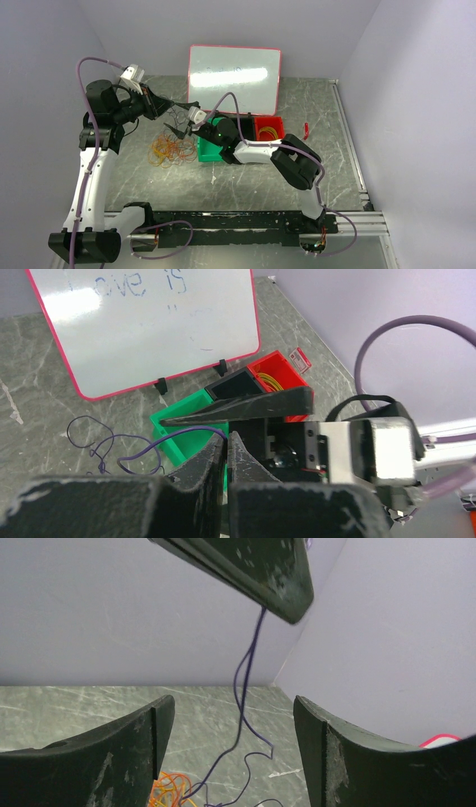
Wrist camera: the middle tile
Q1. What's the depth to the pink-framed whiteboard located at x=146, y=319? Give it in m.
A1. 0.459 m

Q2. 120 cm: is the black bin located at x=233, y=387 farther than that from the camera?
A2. no

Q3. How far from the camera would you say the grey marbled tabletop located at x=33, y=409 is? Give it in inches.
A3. 16.1 in

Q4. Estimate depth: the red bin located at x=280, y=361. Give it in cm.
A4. 60.5 cm

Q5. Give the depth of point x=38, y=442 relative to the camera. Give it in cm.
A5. 39.2 cm

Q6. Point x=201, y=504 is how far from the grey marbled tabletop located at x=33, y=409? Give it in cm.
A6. 49.6 cm

